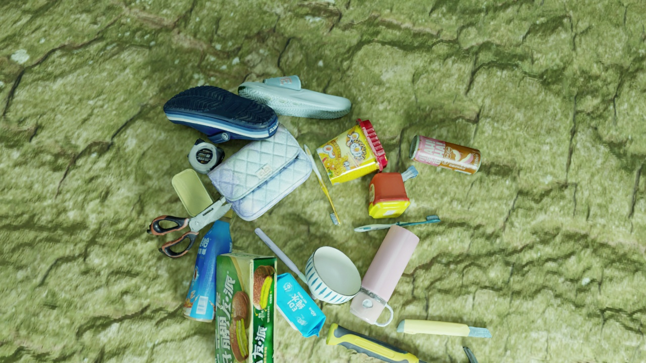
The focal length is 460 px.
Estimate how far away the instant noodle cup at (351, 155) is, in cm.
97.1
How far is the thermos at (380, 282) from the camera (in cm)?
93.5
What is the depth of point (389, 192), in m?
0.93
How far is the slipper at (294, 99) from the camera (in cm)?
99.3
